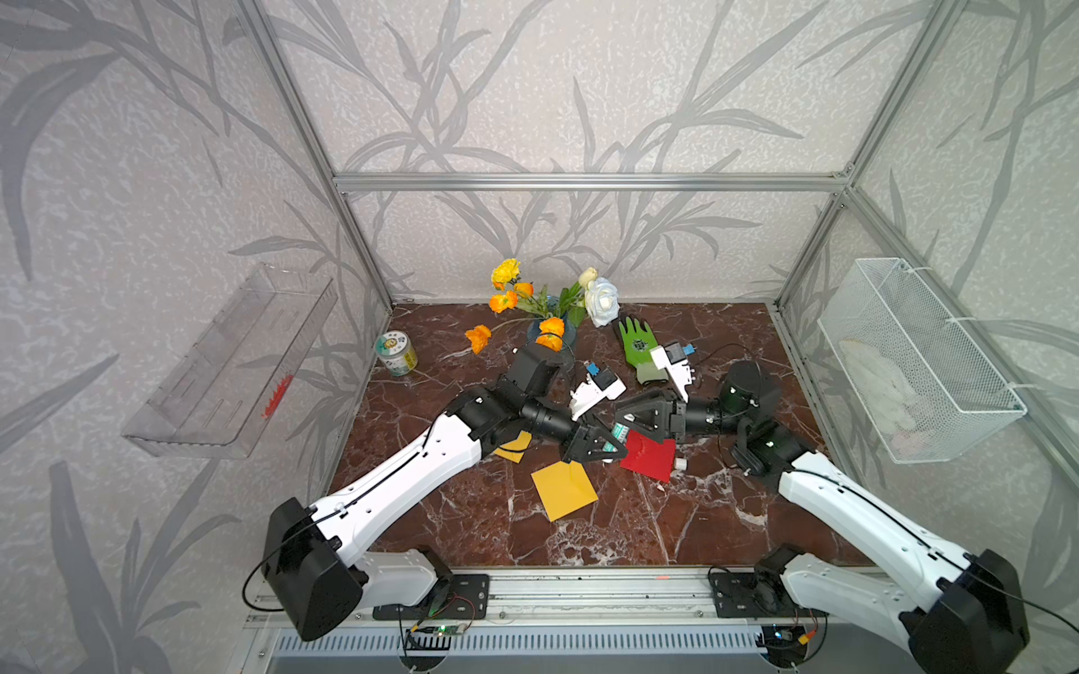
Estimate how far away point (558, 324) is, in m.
0.694
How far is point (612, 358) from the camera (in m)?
1.109
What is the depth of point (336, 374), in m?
1.017
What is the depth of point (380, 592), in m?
0.534
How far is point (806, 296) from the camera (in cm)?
117.7
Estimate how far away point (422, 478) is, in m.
0.465
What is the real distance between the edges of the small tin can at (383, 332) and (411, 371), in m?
0.119
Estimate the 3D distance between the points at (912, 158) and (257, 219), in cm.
126.0
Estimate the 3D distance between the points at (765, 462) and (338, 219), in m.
1.046
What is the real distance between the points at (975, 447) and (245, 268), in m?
1.278
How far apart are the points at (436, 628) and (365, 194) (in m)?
0.938
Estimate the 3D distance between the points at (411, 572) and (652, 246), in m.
0.921
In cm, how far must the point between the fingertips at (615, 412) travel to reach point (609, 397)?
4.9
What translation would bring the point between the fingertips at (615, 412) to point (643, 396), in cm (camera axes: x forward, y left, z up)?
1.9, -4.8, 2.3
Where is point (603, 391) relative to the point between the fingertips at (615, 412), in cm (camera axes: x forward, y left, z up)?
-4.3, 2.1, 3.8
